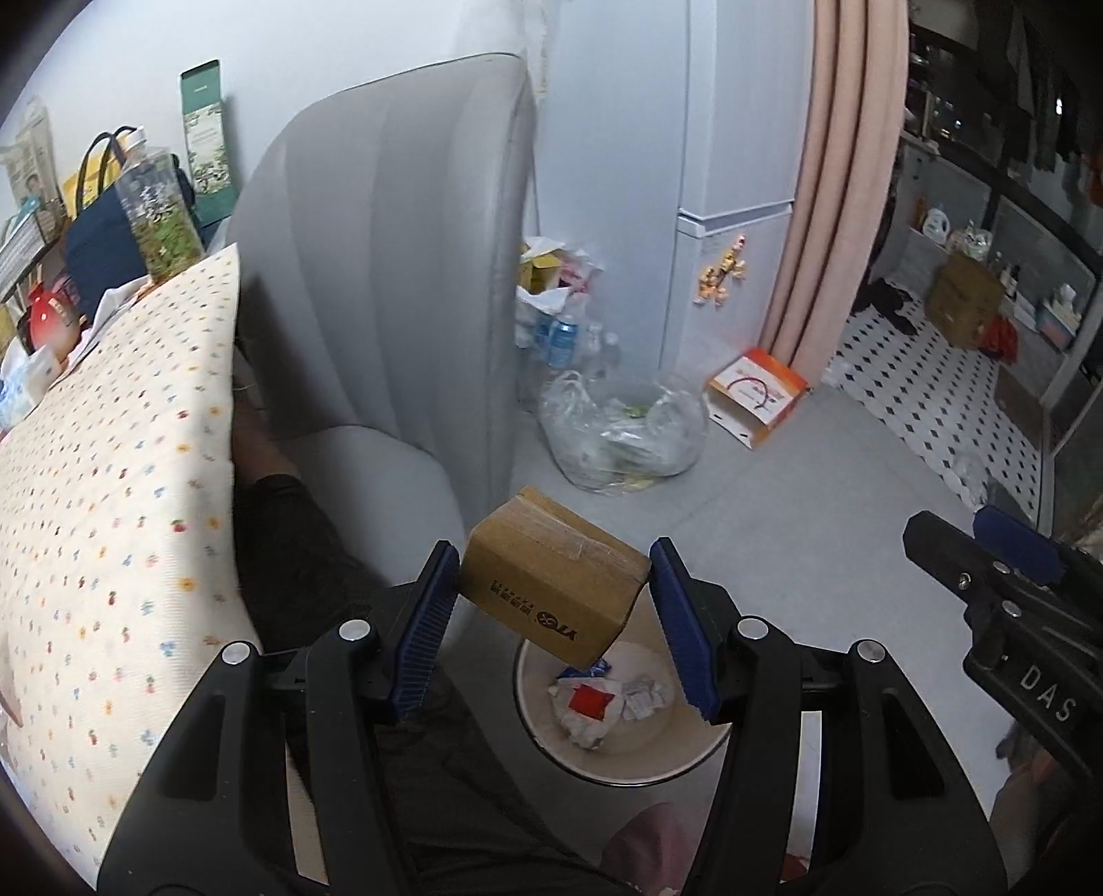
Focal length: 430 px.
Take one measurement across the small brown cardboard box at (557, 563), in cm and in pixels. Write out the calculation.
Actual size ~ 3.7 cm
Opposite edges: (515, 631), (585, 520)
Apparent size = sqrt((585 - 515)**2 + (631 - 520)**2) = 131 px
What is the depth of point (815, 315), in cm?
98.2
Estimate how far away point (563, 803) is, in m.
0.562
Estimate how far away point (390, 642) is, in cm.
7.4
